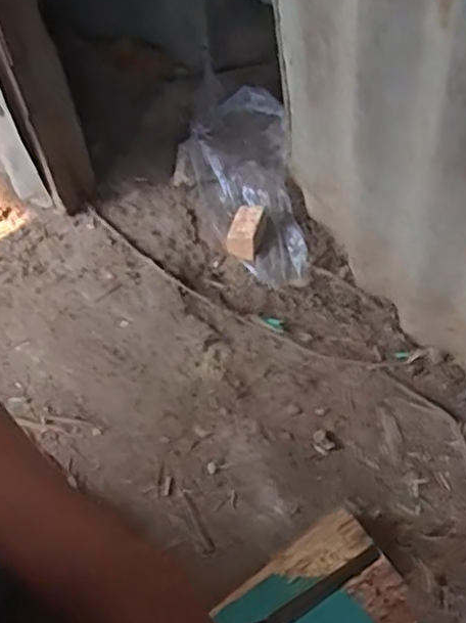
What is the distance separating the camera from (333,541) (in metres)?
0.50

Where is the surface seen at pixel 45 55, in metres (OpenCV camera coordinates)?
(-0.146, -0.199, 0.551)

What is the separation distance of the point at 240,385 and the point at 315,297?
117 millimetres

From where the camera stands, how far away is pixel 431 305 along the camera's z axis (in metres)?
0.58

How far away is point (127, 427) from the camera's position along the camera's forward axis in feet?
1.99

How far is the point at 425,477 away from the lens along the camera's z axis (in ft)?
1.89

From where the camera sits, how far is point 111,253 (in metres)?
0.68

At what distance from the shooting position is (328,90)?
53.0 cm

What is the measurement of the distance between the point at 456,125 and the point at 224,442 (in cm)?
32.4

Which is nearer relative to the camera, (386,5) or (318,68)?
(386,5)

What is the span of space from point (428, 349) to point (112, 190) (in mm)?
359

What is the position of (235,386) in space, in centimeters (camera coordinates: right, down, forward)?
(0.3, 6.7, 61.7)

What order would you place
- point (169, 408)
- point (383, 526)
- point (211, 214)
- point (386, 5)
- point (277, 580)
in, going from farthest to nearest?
point (211, 214) → point (169, 408) → point (383, 526) → point (277, 580) → point (386, 5)

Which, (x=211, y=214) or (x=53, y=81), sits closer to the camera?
(x=53, y=81)

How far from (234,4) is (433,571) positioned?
1.965 feet

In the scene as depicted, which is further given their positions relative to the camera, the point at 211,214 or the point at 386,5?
the point at 211,214

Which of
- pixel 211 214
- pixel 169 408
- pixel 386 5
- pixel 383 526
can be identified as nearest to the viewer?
pixel 386 5

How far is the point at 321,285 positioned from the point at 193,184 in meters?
0.17

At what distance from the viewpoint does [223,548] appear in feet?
1.83

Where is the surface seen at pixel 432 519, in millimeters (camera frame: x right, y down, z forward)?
(165, 171, 558)

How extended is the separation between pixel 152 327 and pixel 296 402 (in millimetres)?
152

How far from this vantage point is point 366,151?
20.49 inches

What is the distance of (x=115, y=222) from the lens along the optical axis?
0.70 m
